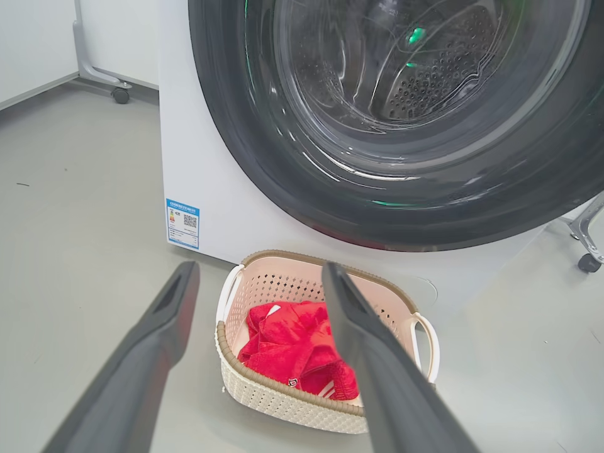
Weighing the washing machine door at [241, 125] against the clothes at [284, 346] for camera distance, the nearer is the washing machine door.
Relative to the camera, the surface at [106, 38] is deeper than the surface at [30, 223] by 31.0 centimeters.
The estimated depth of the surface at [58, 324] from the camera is 40.9 centimeters.
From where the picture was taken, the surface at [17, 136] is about 62.8 centimeters away.
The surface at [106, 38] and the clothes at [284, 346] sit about 98.5 centimeters from each other.
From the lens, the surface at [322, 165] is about 38.0 centimeters away.
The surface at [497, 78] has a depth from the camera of 32.2 centimeters.
